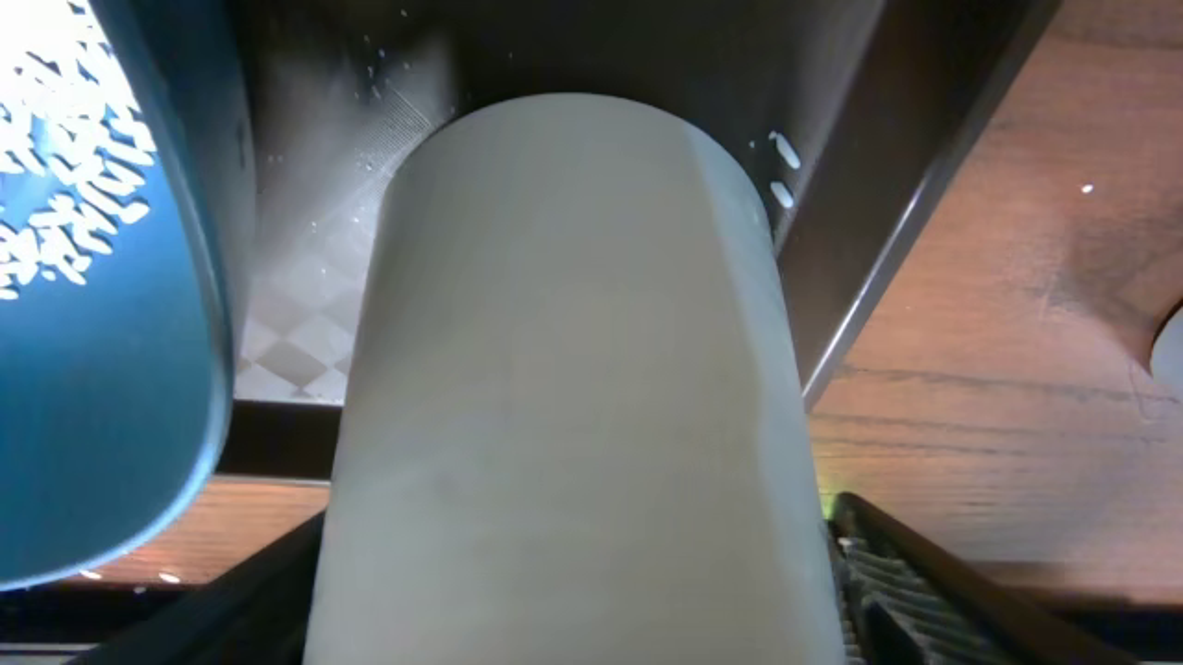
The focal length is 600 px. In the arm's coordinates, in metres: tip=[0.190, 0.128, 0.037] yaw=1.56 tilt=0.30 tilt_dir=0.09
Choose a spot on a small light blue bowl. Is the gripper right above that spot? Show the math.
Small light blue bowl: at (117, 344)
Spot straight below the gripper: (579, 337)
Error right in the picture ≈ -0.081 m
Error up in the picture ≈ 0.017 m
Picture right, in the arm's axes = (cos(yaw), sin(yaw)) = (cos(1.56), sin(1.56)) = (0.011, 1.000)
Picture up, in the arm's axes = (-sin(yaw), cos(yaw)) = (-1.000, 0.011)
Move = error right × picture right + error up × picture up = -0.081 × (0.011, 1.000) + 0.017 × (-1.000, 0.011) = (-0.018, -0.081) m
Goal = tip + move = (0.190, 0.128) + (-0.018, -0.081) = (0.172, 0.047) m
Length of the move = √((-0.018)² + (-0.081)²) = 0.083 m
Lined up (within 0.02 m)? 0.083 ≥ 0.02, so no
